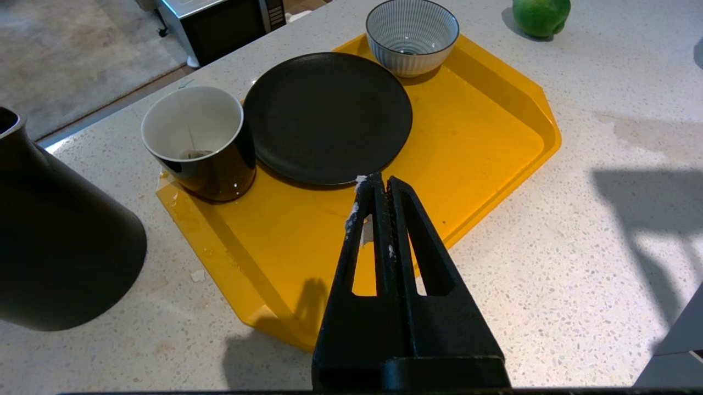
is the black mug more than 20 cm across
no

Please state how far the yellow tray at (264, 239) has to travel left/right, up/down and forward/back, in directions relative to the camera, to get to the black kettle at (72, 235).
13.1 cm to the left / 1.3 cm up / 9.2 cm back

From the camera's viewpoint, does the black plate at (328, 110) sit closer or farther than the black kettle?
farther

